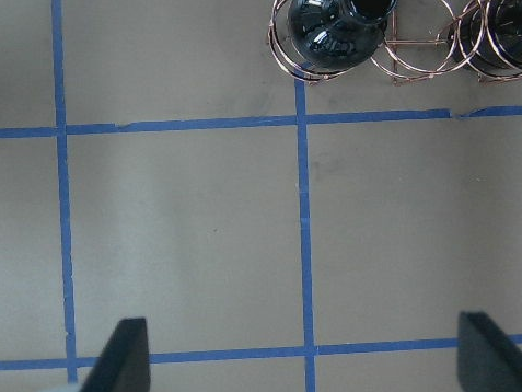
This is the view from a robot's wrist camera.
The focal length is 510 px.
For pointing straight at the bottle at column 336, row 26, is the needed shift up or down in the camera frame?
up
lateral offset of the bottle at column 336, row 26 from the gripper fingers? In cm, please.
right: 3.7
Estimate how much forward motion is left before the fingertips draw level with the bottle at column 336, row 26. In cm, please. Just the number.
19.1
